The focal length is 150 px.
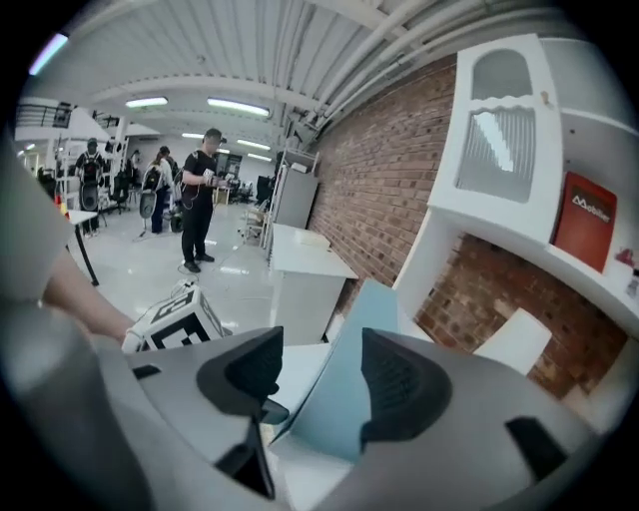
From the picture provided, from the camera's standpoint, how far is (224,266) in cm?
188.7

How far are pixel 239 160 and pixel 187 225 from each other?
3704 mm

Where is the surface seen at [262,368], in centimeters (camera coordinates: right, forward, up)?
(-3.3, 6.8, -6.2)

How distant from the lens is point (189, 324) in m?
0.103

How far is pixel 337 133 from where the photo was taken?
200.7 centimetres

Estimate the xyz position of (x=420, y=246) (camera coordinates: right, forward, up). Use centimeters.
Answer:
(29.0, 39.9, 2.8)

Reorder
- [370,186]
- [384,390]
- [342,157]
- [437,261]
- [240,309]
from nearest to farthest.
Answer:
[384,390]
[437,261]
[370,186]
[240,309]
[342,157]

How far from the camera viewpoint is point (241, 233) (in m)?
3.146

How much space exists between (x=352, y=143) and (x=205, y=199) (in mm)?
1895

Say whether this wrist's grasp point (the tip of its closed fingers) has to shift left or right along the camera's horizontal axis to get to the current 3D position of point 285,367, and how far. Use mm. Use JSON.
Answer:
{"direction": "left", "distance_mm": 97}

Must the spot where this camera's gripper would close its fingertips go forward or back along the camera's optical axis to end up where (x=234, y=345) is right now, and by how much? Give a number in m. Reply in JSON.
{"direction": "back", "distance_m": 0.047}

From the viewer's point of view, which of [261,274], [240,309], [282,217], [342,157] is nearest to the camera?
[240,309]

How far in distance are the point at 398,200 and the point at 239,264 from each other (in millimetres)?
2139

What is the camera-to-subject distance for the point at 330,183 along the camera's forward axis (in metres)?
1.926

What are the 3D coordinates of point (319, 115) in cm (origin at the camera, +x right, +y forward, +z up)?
(-4.0, 198.2, 234.2)

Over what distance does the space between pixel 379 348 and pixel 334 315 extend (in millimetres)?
1314

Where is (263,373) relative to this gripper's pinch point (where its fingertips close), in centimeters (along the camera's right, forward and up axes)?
(-2.6, -3.8, -1.3)

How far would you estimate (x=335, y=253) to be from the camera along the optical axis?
59.47 inches

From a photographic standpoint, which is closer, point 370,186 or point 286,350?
point 286,350

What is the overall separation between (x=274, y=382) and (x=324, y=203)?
82.49 inches

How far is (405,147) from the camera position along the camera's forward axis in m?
0.808

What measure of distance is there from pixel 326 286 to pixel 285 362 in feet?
2.398

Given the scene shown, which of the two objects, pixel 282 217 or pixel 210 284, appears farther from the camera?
pixel 282 217

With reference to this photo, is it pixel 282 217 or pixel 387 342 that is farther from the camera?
pixel 282 217

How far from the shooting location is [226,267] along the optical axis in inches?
74.40

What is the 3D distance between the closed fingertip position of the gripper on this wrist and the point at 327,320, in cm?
127.2

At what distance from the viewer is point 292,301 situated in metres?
1.045
